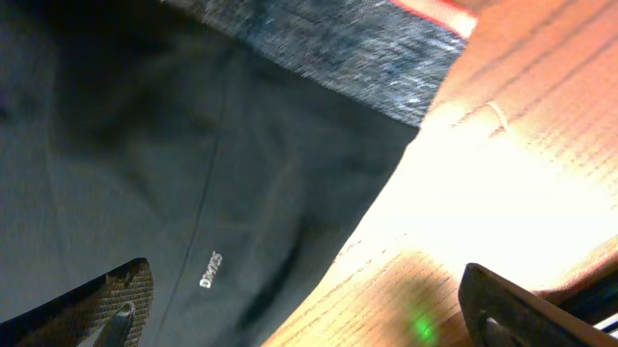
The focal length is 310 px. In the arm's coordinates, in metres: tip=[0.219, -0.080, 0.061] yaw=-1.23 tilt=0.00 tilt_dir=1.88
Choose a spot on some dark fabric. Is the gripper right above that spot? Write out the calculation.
Dark fabric: pixel (185, 153)
Where the gripper would land: (307, 178)
Gap right in the image ~ -0.062 m
Gap up in the image ~ 0.013 m
Image right, in the arm's axes = (cos(yaw), sin(yaw)) = (cos(-1.23), sin(-1.23)) = (0.334, -0.942)
Image up, in the arm's axes = (-sin(yaw), cos(yaw)) = (0.942, 0.334)
Move = gap right * image right + gap up * image up = -0.062 * (0.334, -0.942) + 0.013 * (0.942, 0.334) = (-0.008, 0.063) m
Target = tip + move = (0.219, -0.080) + (-0.008, 0.063) = (0.211, -0.017) m
Length of the move = sqrt((-0.008)**2 + 0.063**2) = 0.064 m
Lined up (within 0.02 m)? 0.064 >= 0.02, so no
